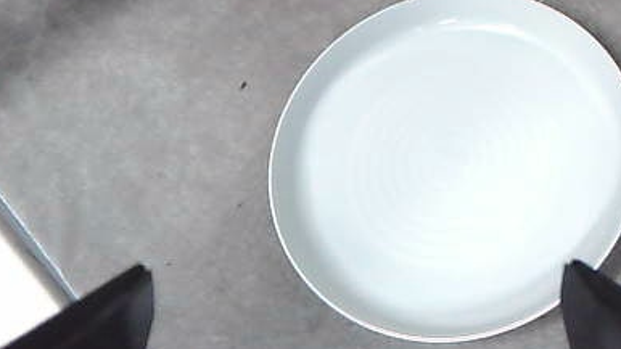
I need to move sideways to line up with the white plate near x=457, y=145, and the move is 5.1 centimeters right.
Moving straight along its axis, the tool tip reaches the level of the white plate near x=457, y=145 after 23.6 centimeters.
